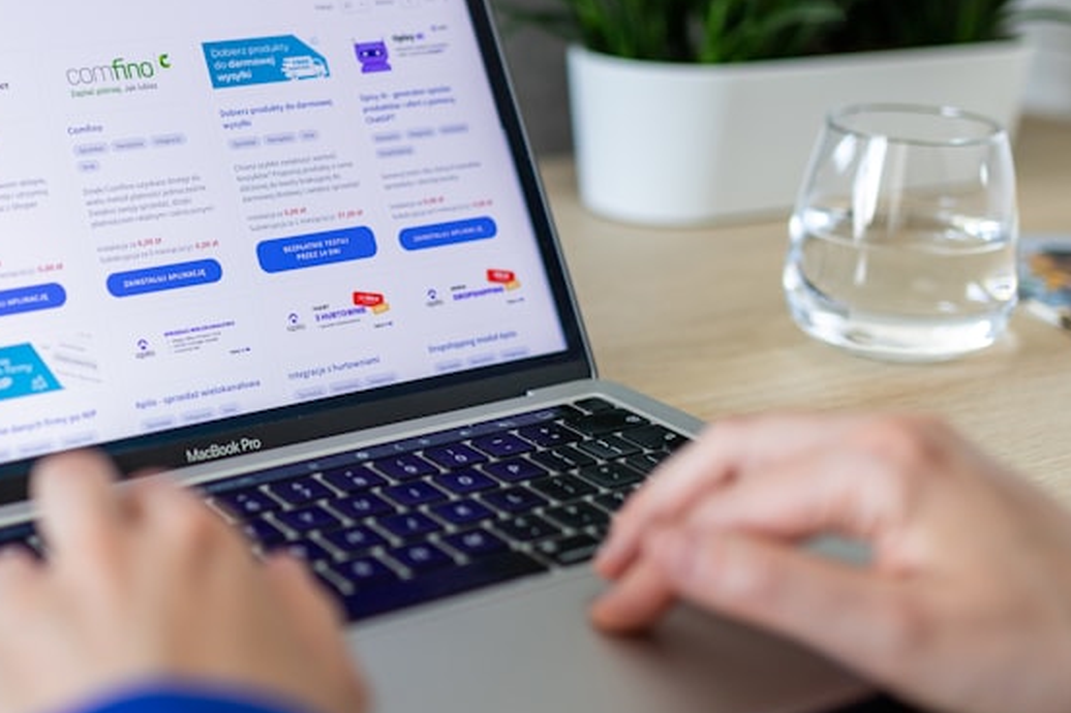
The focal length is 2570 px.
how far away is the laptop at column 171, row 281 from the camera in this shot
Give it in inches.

30.8 in.

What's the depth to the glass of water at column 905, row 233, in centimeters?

90.0 cm.

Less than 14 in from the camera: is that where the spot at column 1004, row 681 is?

Nope.

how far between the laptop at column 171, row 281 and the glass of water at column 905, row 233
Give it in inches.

11.0 in.

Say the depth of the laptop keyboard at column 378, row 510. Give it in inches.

28.9 in.

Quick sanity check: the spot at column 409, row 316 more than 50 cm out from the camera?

Yep.

